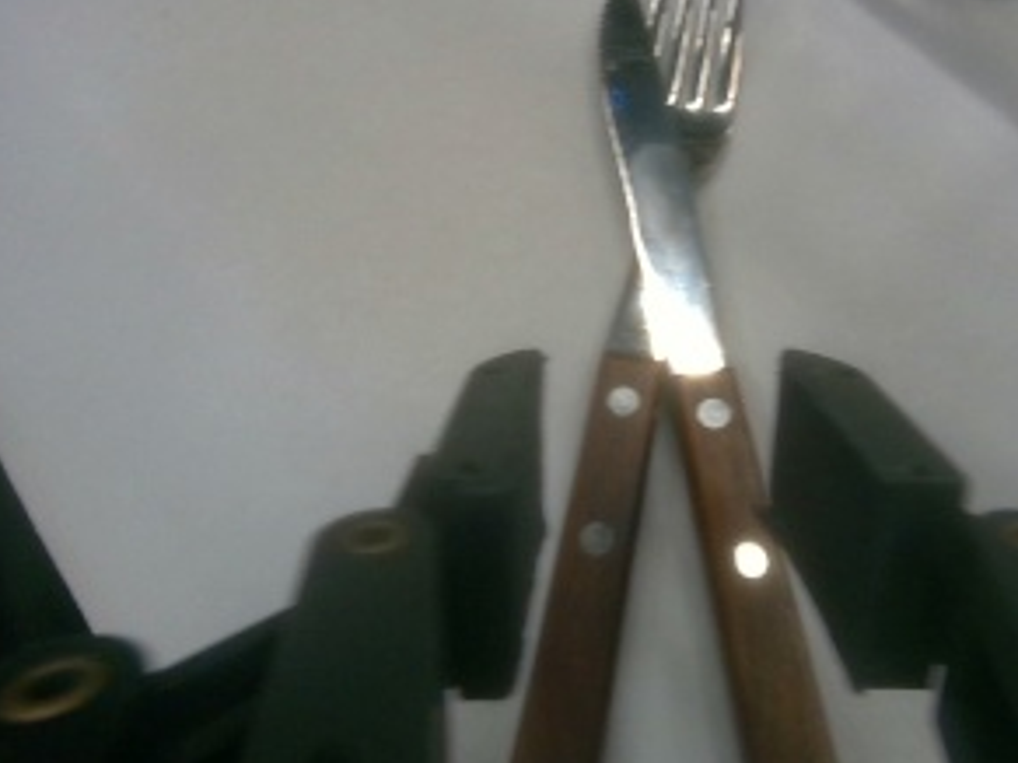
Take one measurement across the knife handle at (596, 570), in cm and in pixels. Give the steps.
Physical size ≈ 1.2 cm
Endpoints: (559, 563), (627, 577)
Size in pixels = √((627 − 559)² + (577 − 563)²) = 69 px
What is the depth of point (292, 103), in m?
0.19
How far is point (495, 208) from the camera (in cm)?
17.8
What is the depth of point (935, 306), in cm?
16.1
